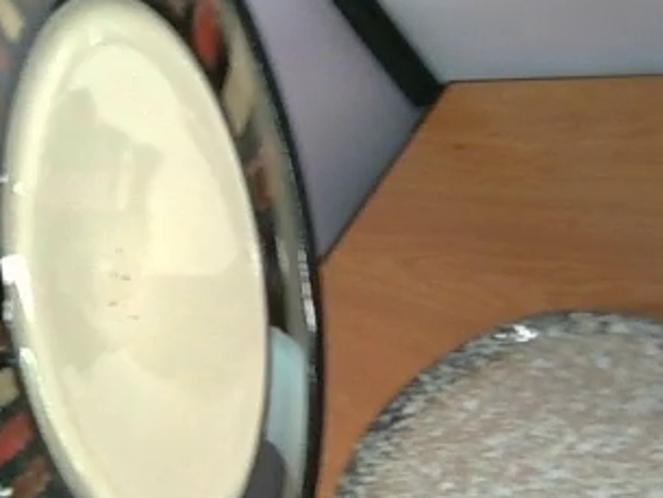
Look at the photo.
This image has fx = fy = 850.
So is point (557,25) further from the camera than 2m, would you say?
No.

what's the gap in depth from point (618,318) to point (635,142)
About 0.120m.

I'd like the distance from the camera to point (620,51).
About 0.690m.

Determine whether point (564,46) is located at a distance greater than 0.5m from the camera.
Yes.

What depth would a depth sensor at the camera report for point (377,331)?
About 0.678m.

